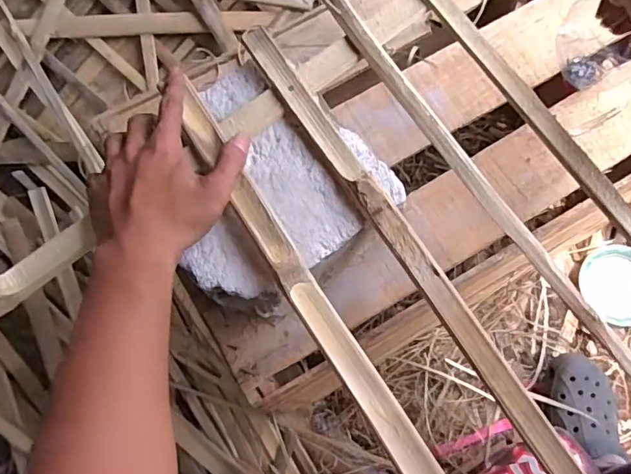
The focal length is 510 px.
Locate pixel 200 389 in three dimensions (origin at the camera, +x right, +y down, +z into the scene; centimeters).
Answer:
(-16.4, 22.8, 75.8)

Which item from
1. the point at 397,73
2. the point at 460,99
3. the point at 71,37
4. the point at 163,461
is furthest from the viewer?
the point at 71,37

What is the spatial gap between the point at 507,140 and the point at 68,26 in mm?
725

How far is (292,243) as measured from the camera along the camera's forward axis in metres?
0.407

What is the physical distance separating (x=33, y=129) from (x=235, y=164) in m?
0.638

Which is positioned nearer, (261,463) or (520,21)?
(520,21)

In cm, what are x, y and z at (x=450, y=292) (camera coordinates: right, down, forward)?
(11.1, 4.6, 39.5)

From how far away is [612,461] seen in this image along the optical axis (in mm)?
621

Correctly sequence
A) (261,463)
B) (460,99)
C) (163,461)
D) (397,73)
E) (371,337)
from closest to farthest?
(163,461)
(397,73)
(371,337)
(460,99)
(261,463)

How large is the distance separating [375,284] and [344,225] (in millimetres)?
99

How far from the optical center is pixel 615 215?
0.415 metres

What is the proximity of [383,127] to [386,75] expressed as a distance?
0.105 metres

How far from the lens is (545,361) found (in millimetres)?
776

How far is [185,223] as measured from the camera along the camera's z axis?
1.301 ft

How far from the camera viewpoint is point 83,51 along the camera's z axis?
36.46 inches

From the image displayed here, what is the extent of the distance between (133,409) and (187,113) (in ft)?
0.841

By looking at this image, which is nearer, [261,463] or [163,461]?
[163,461]

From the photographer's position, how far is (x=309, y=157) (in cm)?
45.0

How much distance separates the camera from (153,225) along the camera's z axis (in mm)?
387

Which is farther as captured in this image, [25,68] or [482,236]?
[25,68]

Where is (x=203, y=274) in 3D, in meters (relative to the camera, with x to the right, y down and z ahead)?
(-0.089, 0.033, 0.431)

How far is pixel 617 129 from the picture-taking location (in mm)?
520

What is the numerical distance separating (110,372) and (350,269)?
0.265 m
